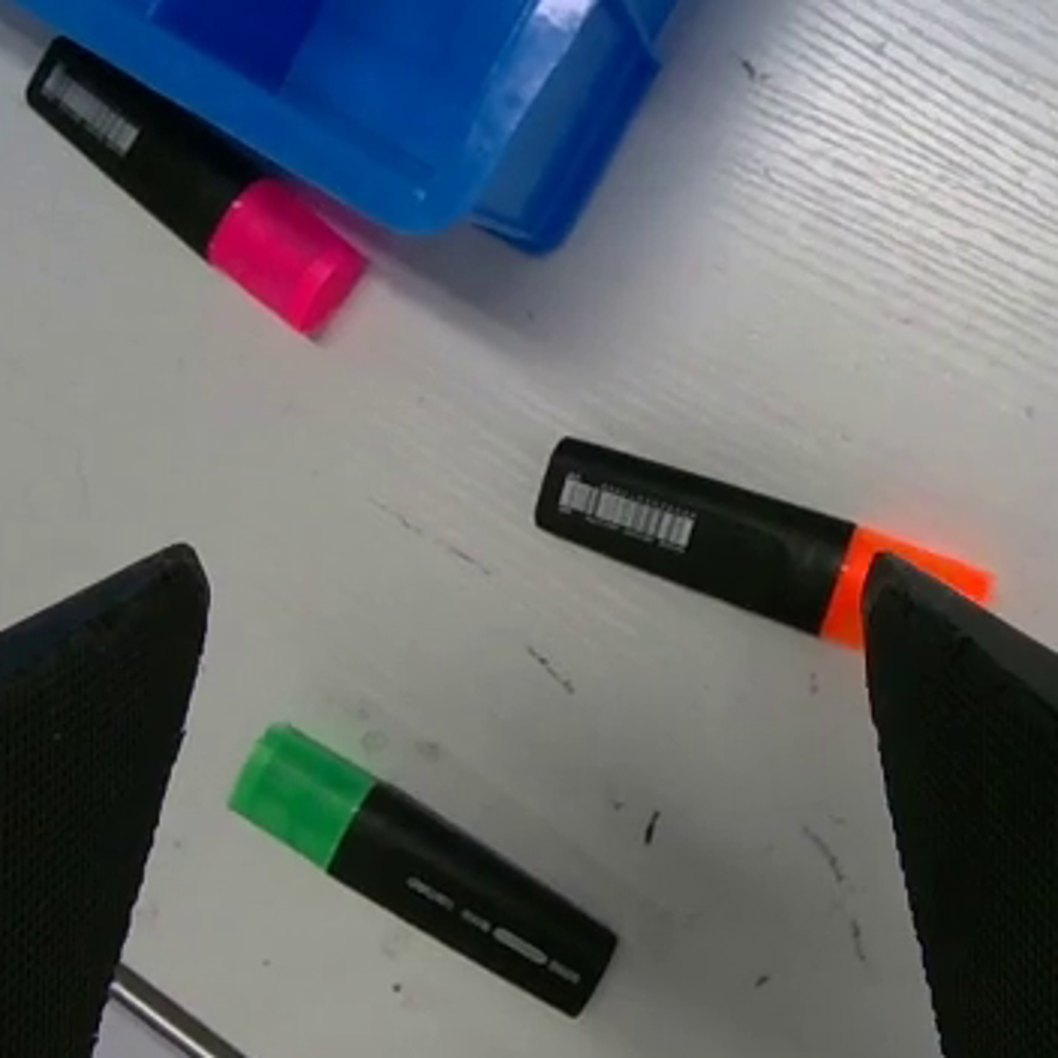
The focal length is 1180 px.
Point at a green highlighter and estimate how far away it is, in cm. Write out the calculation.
Location: (323, 804)
Opposite edges: (250, 760), (599, 978)
Apparent span = sqrt((599 - 250)^2 + (978 - 760)^2) = 411 px
True span ≈ 10.3 cm
Distance from the camera = focal length * true span / apparent span = 1180 * 10.3 / 411 = 29.6 cm
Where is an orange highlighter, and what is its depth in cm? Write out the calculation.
Location: (791, 563)
Opposite edges: (743, 608), (779, 503)
Apparent span = sqrt((779 - 743)^2 + (608 - 503)^2) = 111 px
True span ≈ 2.6 cm
Distance from the camera = focal length * true span / apparent span = 1180 * 2.6 / 111 = 27.6 cm
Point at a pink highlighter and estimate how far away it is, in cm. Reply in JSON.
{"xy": [202, 184], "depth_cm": 29.7}
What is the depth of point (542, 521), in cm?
28.7
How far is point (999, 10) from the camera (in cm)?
26.3
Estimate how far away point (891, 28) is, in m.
0.269
